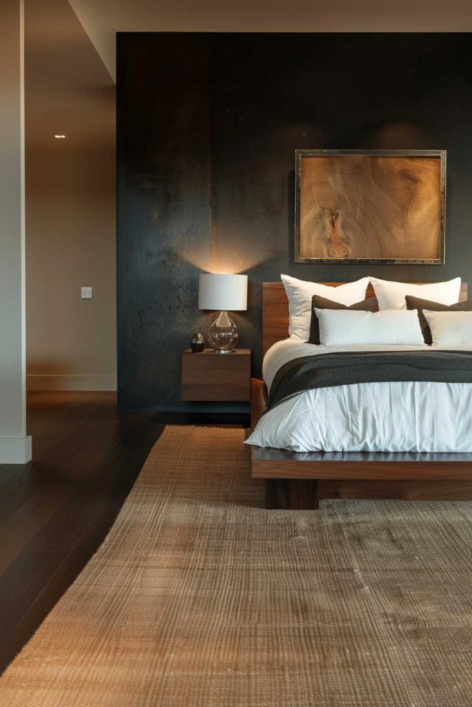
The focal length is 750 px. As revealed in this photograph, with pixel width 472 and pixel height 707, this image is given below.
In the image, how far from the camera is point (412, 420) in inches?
133

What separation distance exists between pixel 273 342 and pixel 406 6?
8.81 feet

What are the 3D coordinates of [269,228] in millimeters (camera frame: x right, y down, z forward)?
(272, -1024, 6148)

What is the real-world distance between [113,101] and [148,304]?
1.98 m

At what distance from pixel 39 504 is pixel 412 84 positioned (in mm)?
4534

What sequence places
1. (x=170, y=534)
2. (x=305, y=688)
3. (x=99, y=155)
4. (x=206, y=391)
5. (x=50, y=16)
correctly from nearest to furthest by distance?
1. (x=305, y=688)
2. (x=170, y=534)
3. (x=50, y=16)
4. (x=206, y=391)
5. (x=99, y=155)

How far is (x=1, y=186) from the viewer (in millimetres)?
4203

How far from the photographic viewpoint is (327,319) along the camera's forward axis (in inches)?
200

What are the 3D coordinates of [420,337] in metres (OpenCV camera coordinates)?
(1.23, -0.10, 4.99)

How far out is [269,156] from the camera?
611 centimetres

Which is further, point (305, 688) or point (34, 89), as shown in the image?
point (34, 89)

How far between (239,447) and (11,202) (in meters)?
2.01

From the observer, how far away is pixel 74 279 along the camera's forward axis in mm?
8031

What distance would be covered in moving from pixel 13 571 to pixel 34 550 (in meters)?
0.22

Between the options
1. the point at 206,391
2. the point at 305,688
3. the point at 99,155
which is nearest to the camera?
the point at 305,688

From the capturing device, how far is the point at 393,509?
3350 millimetres

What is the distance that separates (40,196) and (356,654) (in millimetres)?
6962

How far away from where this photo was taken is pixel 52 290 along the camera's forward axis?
8.05m

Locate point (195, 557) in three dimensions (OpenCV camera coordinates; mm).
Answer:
(-146, 733, 2689)

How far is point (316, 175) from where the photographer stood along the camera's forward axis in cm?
606

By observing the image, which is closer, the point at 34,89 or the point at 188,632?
the point at 188,632

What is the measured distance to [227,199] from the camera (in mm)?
6141
